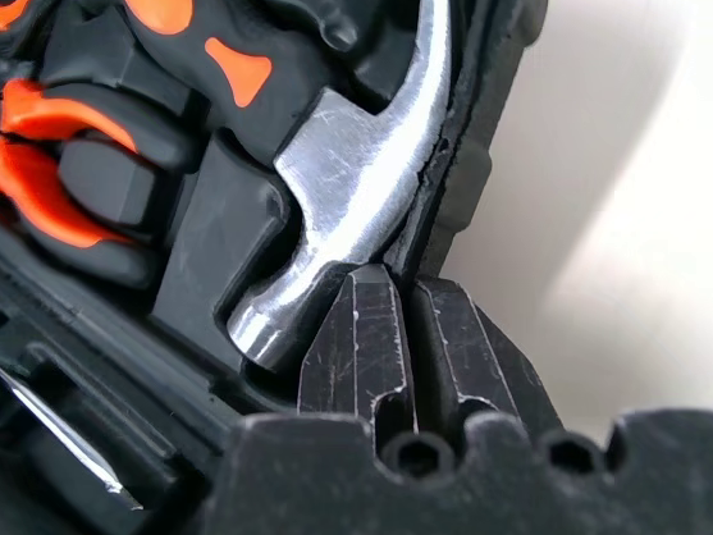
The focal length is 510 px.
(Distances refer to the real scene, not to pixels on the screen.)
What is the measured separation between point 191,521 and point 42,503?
4.0 centimetres

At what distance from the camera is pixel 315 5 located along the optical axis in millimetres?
106

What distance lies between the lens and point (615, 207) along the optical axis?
0.442 feet

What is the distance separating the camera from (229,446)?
52mm

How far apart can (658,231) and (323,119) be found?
9.0cm

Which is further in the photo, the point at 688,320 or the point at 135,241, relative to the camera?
the point at 135,241

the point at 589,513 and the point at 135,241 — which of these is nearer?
the point at 589,513

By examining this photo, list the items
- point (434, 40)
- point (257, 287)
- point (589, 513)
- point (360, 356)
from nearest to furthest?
point (589, 513), point (360, 356), point (434, 40), point (257, 287)

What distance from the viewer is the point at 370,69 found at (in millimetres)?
109

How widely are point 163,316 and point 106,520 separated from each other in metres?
0.051

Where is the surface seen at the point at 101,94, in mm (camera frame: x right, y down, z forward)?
(-74, -51, 148)

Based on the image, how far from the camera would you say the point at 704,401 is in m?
0.109

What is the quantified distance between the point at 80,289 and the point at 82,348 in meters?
0.016

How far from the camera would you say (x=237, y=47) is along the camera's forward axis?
4.72 inches

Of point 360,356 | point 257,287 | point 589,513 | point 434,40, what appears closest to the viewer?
point 589,513

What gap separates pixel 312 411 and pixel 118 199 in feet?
0.327

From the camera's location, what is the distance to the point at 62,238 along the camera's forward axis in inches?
5.54

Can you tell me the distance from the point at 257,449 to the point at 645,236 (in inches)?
4.63

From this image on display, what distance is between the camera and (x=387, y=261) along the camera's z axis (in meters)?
0.107

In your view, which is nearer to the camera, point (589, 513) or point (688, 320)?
point (589, 513)

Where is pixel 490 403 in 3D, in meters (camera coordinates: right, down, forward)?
(0.017, 0.017, 0.063)

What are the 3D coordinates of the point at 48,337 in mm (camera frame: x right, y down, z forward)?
(-85, 19, 140)

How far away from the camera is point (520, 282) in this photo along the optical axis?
0.134 metres
